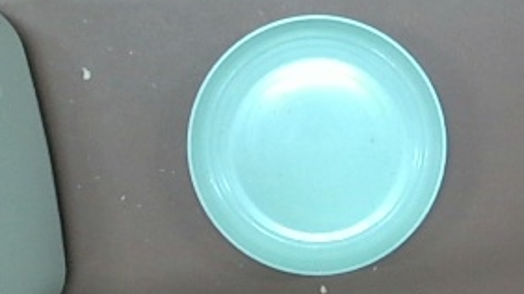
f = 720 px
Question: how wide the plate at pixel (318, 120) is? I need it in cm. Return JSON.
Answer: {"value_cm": 19.8}

